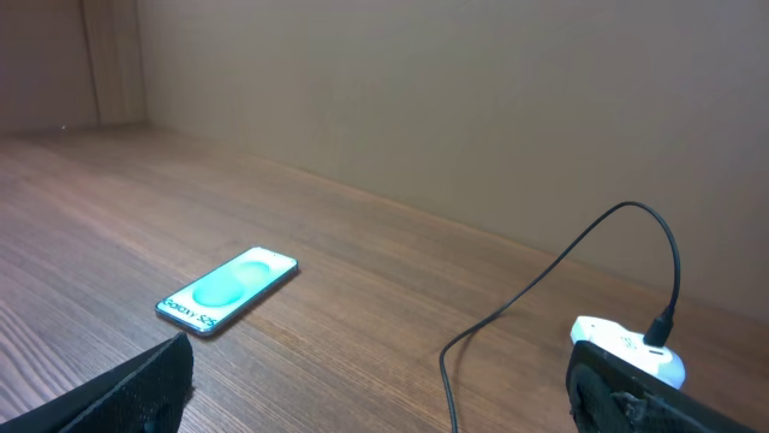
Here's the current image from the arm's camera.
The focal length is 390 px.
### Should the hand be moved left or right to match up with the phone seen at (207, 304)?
left

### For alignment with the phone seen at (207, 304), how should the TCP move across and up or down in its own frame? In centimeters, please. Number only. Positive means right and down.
-16.7, 16.0

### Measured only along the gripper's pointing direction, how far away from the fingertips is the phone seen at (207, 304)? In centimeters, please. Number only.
22.8

